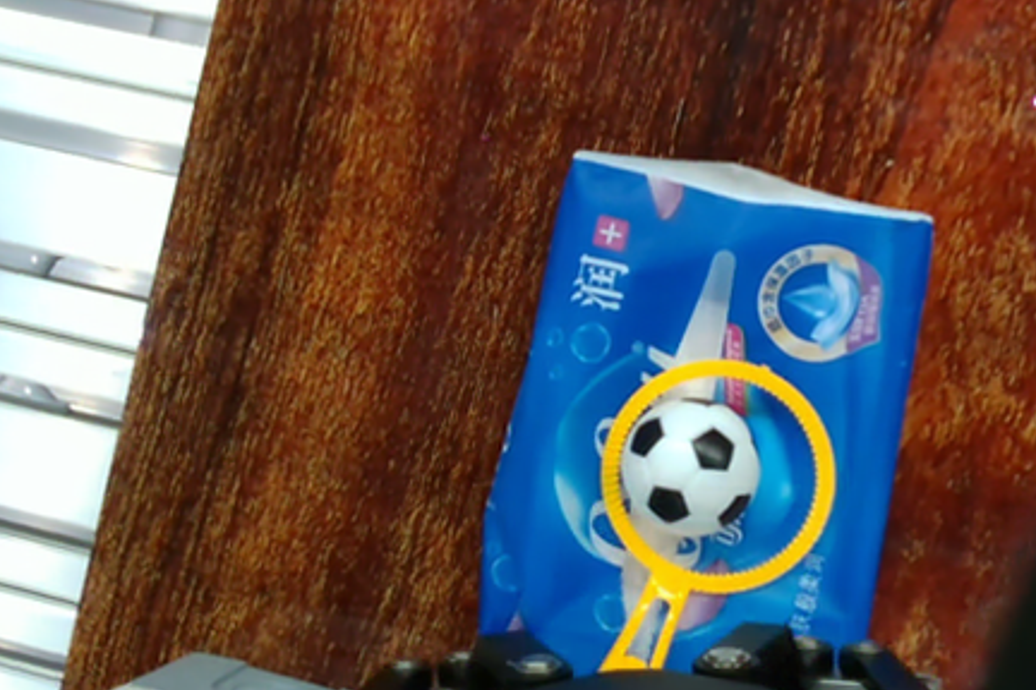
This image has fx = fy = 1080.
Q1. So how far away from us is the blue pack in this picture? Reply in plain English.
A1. Somewhere near 0.278 metres.

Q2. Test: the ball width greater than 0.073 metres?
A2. No.

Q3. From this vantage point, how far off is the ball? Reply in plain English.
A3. It's roughly 0.262 metres from the lens.

